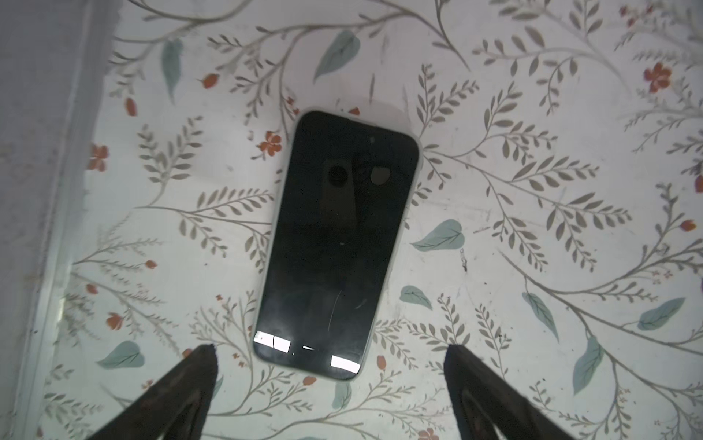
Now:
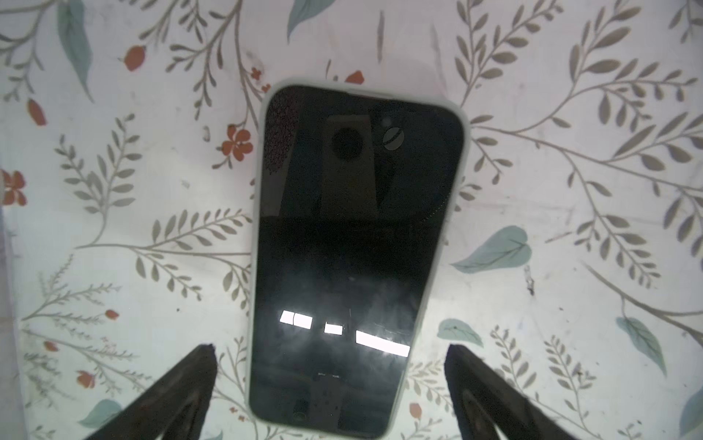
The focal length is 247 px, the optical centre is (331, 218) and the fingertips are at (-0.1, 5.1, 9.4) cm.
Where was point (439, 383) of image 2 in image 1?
[400, 339]
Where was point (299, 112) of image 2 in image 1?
[317, 128]
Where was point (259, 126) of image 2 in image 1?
[289, 134]
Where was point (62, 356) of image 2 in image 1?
[99, 298]
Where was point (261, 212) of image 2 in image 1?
[283, 194]
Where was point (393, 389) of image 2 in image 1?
[364, 338]
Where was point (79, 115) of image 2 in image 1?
[162, 112]
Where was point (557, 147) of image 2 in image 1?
[479, 169]
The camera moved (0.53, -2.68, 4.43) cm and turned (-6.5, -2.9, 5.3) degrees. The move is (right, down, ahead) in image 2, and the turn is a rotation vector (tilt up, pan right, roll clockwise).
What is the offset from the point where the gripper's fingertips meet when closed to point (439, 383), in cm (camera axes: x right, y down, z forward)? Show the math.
Match in image 1: (400, 339)
Lens distortion: small
Corrected for the turn = (400, 339) rotated by (6.5, 2.9, -5.3) degrees = (420, 301)
Disparity in y = 301 - 383 = -82 px
Pixels from centre = 301 - 218 = 83 px
Depth = (focal length * move down - pixels from centre * move ahead) / disparity = (247 * (-2.68) - 83 * 4.43) / (-82) = (-661.96 - 367.69) / (-82) = -1029.65 / (-82) = 12.6 cm
Right of the camera ≈ 5.6 cm
Down from the camera ≈ 7.9 cm
From the fingertips = (right, down, depth) - fingertips = (5.6, 7.9, 12.6) - (-0.1, 5.1, 9.4) = (5.7, 2.8, 3.2) cm
Between the fingers? no
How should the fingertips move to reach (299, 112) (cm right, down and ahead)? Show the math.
Match in image 1: (317, 128)
Lens distortion: small, but non-square pixels can throw off triangulation
Depth ≈ 9.0 cm
Right of the camera ≈ -1.2 cm
Down from the camera ≈ -3.6 cm
From the fingertips = (right, down, depth) - fingertips = (-1.2, -3.6, 9.0) - (-0.1, 5.1, 9.4) = (-1.1, -8.7, -0.4) cm
Between the fingers? no
